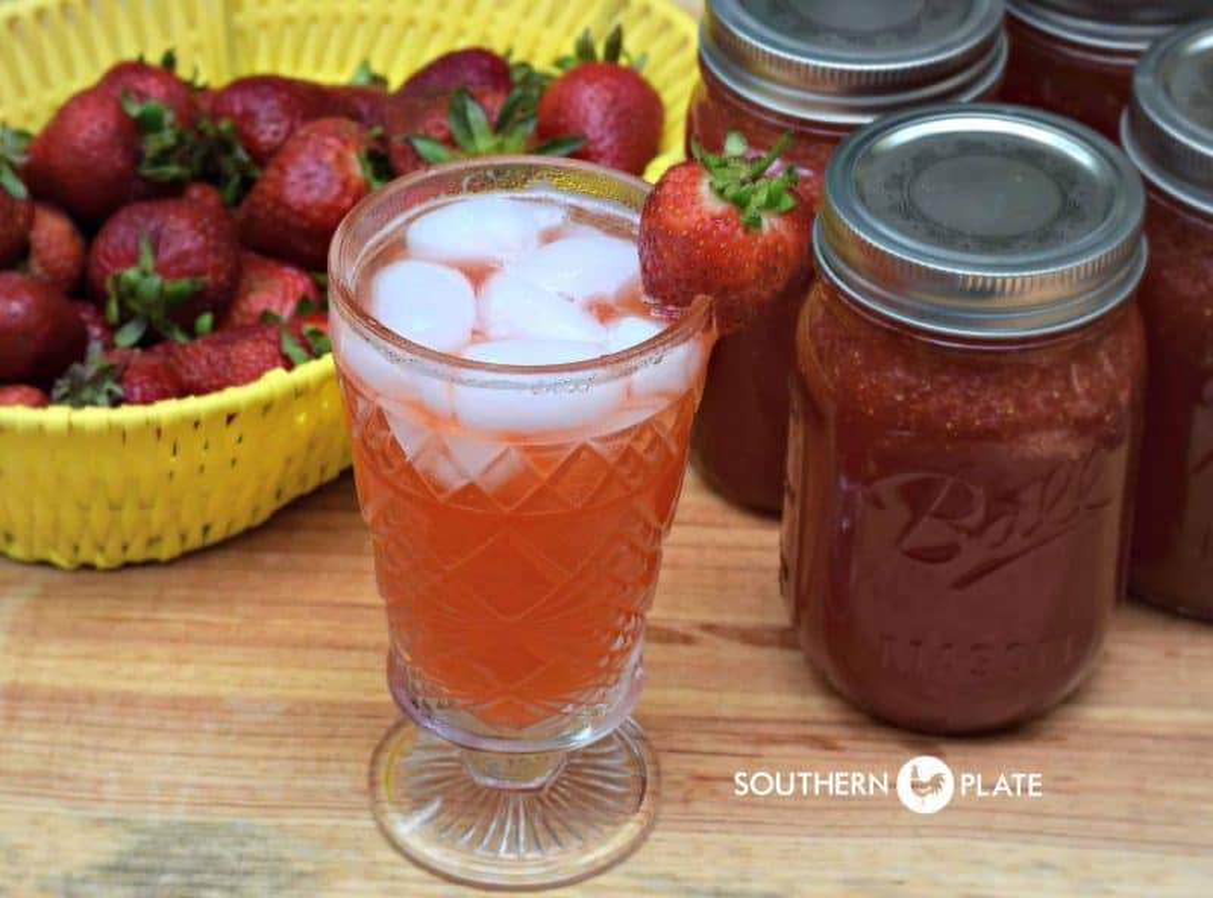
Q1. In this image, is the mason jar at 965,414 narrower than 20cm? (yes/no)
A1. Yes

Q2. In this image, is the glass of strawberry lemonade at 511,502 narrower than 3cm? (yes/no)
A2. No

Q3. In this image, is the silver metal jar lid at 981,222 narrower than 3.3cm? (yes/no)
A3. No

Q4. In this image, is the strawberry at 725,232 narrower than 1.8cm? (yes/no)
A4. No

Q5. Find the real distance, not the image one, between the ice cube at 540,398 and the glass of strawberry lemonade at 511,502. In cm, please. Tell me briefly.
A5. 3.0cm

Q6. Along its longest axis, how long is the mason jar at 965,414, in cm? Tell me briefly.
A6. Probably 14.3cm.

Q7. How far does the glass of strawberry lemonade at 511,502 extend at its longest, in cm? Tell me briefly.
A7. Estimated 16.0cm.

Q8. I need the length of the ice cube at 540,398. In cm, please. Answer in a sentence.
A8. I'd guess 3.5cm.

